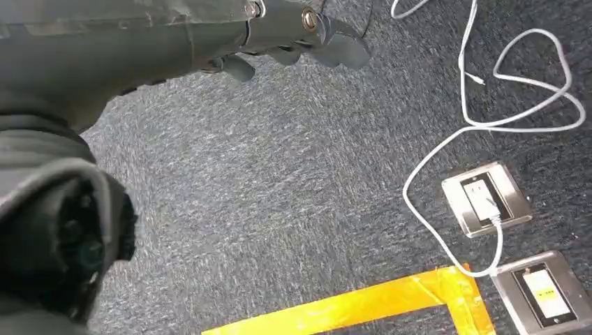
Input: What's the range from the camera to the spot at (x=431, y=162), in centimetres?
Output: Approx. 57.0 cm
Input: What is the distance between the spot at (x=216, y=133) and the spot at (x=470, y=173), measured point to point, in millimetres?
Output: Approx. 571 mm
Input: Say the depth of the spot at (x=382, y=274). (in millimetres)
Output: Approx. 560 mm
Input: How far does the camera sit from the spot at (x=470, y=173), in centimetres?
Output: Approx. 53.8 cm
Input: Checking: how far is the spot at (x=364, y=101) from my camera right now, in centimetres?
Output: Approx. 63.7 cm
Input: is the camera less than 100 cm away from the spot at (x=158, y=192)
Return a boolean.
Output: True
